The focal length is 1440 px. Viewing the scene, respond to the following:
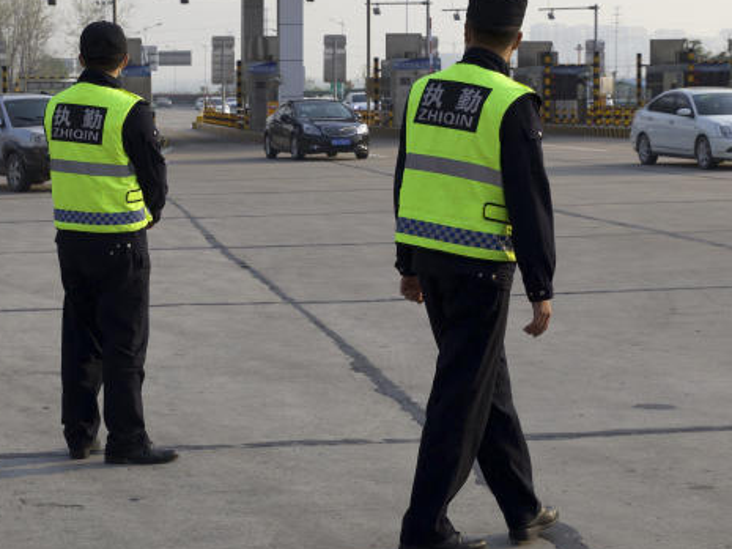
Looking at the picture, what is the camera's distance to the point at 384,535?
203 inches

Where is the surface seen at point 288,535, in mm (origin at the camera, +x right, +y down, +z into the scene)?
(-274, 921, 5148)

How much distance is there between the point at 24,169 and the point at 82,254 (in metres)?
17.6

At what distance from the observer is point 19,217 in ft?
60.7

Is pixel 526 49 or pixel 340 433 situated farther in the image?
pixel 526 49

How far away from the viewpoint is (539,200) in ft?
15.4

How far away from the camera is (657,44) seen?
60.1 metres

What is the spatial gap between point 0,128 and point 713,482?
19.6 meters

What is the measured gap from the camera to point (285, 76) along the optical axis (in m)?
43.6

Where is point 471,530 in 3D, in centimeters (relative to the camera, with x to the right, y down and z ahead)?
(37, 92, 525)

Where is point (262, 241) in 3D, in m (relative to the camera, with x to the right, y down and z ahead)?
(-1.10, -0.35, 15.27)

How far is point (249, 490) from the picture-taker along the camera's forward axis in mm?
5741

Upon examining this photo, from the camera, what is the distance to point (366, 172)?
2794 cm

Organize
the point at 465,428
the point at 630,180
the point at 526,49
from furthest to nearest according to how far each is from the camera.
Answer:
1. the point at 526,49
2. the point at 630,180
3. the point at 465,428

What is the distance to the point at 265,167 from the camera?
3057 cm

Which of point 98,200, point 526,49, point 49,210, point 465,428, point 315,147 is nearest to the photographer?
point 465,428

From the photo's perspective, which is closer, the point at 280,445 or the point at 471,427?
the point at 471,427

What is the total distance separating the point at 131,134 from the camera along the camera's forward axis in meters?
6.15

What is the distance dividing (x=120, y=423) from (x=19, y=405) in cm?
135

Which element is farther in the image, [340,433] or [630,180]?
[630,180]

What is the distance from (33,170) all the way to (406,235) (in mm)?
19037

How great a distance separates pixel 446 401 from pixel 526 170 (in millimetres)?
812

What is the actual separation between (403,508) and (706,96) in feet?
77.1
